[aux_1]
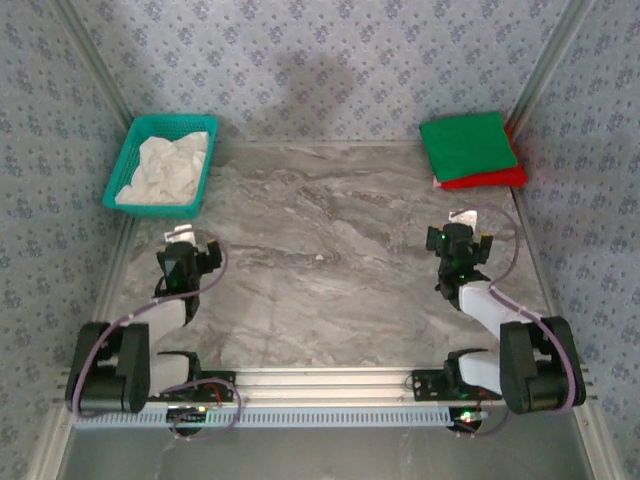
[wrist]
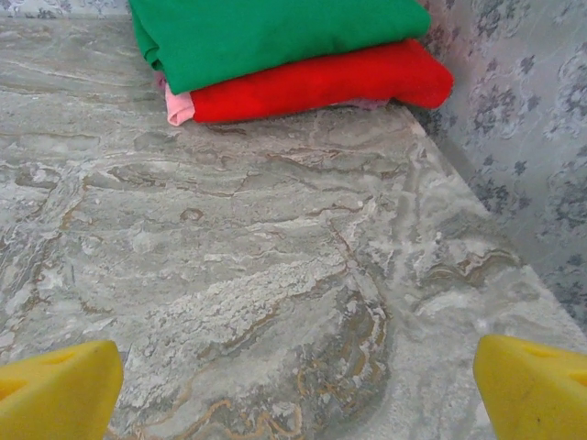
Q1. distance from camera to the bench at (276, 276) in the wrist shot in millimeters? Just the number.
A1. 224

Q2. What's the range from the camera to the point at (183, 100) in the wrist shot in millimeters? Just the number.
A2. 277

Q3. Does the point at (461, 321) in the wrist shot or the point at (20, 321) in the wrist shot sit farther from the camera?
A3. point at (461, 321) in the wrist shot

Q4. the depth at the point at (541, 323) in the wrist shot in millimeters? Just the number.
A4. 238

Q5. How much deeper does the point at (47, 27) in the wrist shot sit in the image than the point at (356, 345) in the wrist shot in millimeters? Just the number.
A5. 133

